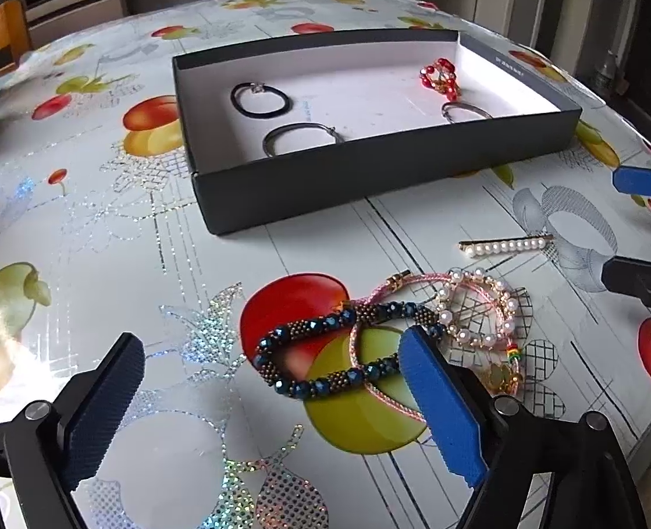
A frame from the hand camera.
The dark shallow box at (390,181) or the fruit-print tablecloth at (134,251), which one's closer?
the fruit-print tablecloth
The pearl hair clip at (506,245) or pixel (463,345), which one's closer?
pixel (463,345)
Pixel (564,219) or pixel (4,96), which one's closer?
pixel (564,219)
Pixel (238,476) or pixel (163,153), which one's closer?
pixel (238,476)
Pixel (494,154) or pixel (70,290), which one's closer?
pixel (70,290)
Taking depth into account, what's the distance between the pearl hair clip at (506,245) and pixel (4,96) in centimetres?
Close to 59.2cm.
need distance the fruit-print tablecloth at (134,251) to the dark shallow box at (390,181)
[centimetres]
About 14.1cm.
